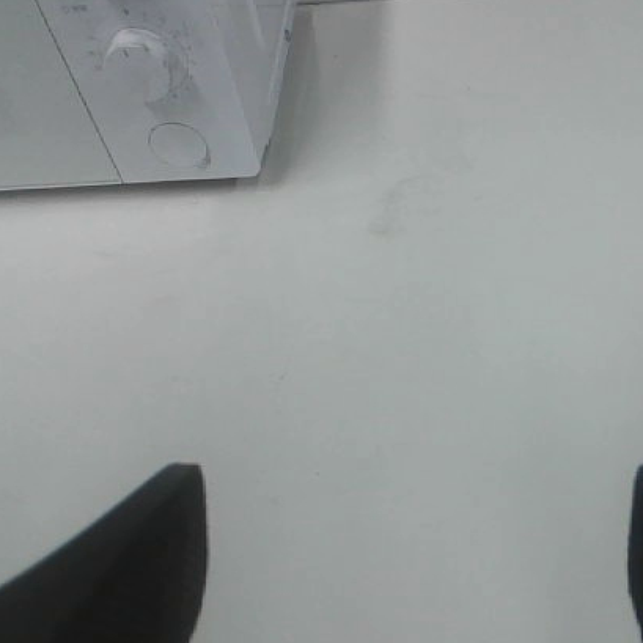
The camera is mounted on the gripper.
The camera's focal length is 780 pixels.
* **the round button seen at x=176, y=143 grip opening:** 3.6 cm
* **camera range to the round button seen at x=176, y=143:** 50.0 cm
